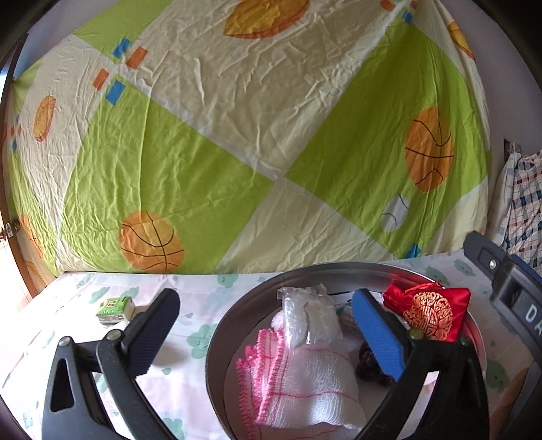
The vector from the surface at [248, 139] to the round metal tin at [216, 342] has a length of 0.259 meters.
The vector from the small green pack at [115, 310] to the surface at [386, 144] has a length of 0.532 meters.
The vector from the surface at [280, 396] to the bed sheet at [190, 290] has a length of 0.281 meters.
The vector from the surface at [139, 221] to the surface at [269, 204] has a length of 0.235 meters.
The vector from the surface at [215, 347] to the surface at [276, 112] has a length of 0.299 meters.
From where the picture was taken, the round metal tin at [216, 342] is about 0.173 meters away.
